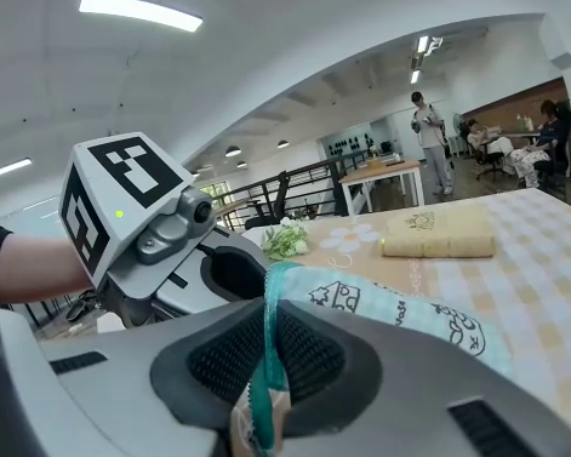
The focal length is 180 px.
How far into the scene is the pencil pouch seen at 393,304, counting from the camera (m)? Return JSON.
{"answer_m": 0.12}
If I'm looking through this camera, how far away is pixel 349,49 (m)? Return JSON.
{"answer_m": 1.63}
How far is pixel 295,87 from me, looking through this camera (m)? Return JSON.
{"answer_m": 2.26}
Please tell me the depth of pixel 220,310 as seen from the camera. In m, please. Return JSON.
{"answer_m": 0.09}
Is pixel 380,176 further back in the scene than pixel 215,57? Return JSON.
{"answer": false}
Guess how far pixel 171,80 is from the lens. In m, please. Return JSON.
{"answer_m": 2.46}
